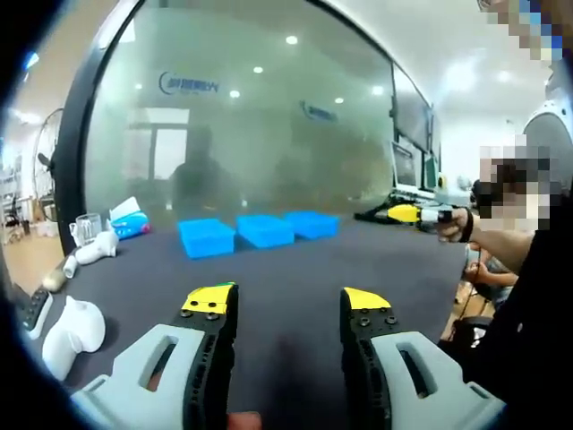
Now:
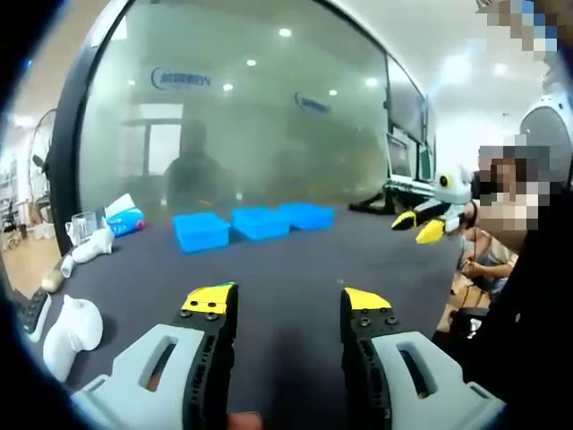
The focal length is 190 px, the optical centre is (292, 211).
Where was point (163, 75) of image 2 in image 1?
[170, 80]
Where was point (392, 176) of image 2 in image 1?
[398, 185]
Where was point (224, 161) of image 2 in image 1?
[230, 168]
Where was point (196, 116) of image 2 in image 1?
[202, 121]
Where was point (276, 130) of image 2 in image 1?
[282, 138]
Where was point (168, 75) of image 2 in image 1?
[176, 81]
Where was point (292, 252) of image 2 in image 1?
[296, 260]
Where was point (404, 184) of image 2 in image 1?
[409, 194]
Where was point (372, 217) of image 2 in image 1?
[377, 226]
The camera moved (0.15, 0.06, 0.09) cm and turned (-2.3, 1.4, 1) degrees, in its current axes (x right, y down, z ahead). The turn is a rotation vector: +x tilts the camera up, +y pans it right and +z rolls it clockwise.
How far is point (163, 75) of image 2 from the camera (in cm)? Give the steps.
Match in image 1: (170, 80)
Lens distortion: too large to triangulate
Depth by eye ≈ 45.4 cm
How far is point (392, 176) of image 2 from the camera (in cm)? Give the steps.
Match in image 1: (398, 185)
Lens distortion: too large to triangulate
Depth by eye ≈ 82.5 cm
